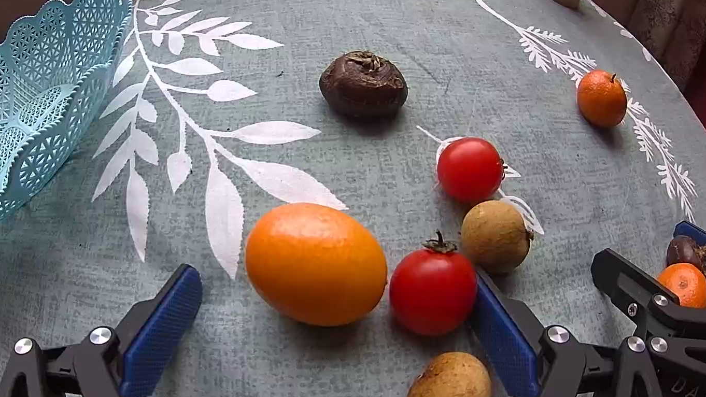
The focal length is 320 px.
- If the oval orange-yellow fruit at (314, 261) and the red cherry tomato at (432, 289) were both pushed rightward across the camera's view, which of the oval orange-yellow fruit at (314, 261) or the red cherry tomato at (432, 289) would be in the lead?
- The red cherry tomato.
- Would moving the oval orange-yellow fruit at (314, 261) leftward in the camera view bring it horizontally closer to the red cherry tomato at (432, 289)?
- No.
